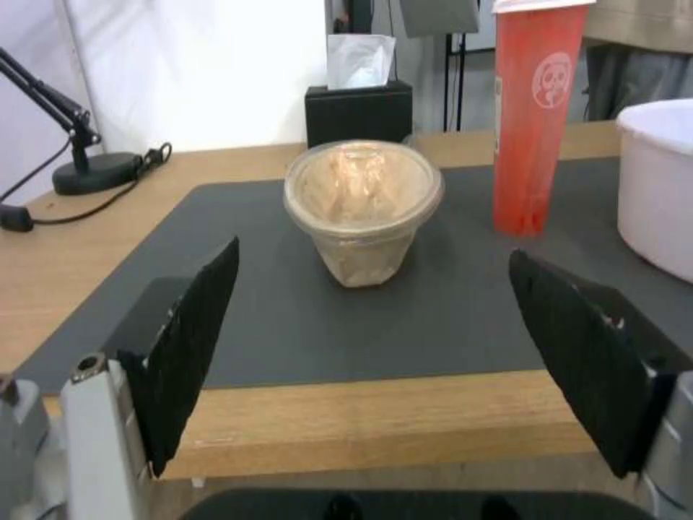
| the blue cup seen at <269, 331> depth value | no blue cup in view |
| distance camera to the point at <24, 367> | 273 millimetres |
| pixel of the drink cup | <538, 116> |
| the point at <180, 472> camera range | 228 millimetres |
